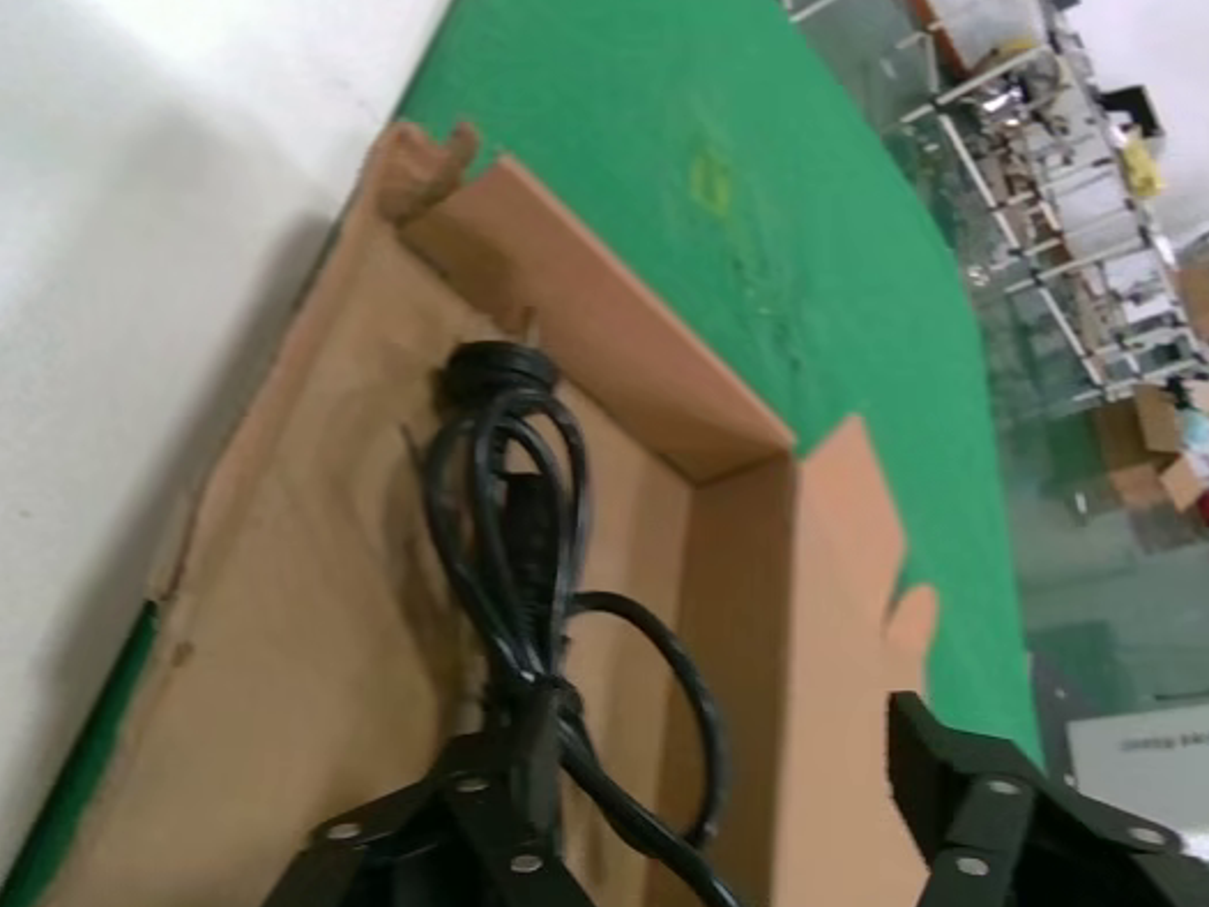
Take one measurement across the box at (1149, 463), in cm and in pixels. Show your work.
Actual size ≈ 58.9 cm
Edges: (1125, 401), (1164, 502)
Apparent size = sqrt((1164 - 1125)^2 + (502 - 401)^2) = 108 px
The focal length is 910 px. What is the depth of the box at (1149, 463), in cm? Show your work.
Depth = focal length * actual size / apparent size = 910 * 58.9 / 108 = 496.3 cm
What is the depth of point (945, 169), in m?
4.39
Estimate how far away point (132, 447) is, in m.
0.22
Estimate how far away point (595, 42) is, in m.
0.47
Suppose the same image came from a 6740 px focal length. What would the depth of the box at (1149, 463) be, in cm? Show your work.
Depth = focal length * actual size / apparent size = 6740 * 58.9 / 108 = 3675.8 cm
